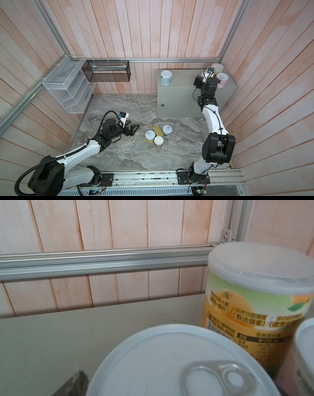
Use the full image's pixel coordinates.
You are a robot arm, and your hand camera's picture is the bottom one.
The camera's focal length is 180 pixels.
Input: For this image, determine the depth of the point at column 276, row 205. Roughly is fine.
Output: Judging by eye, the point at column 276, row 205 is 26 centimetres from the camera.
Input: Say the depth of the orange-label tin @ column 262, row 287. Roughly is fine.
Output: The range from the camera to the orange-label tin @ column 262, row 287 is 10 centimetres.
Input: Depth of the point at column 142, row 249 from the viewer? Roughly is fine.
Output: Looking through the camera, the point at column 142, row 249 is about 33 centimetres away.
Input: what is distance of the point at column 19, row 357 to the camera
Roughly is fine.
Output: The picture puts the point at column 19, row 357 at a depth of 17 centimetres.
Input: Estimate how far from the lens the point at column 254, row 280 is. Roughly is fine.
Output: In this image, the depth of the point at column 254, row 280 is roughly 10 centimetres.
Input: Looking at this photo, what's the depth of the point at column 174, row 222? Roughly is fine.
Output: In this image, the depth of the point at column 174, row 222 is roughly 33 centimetres.
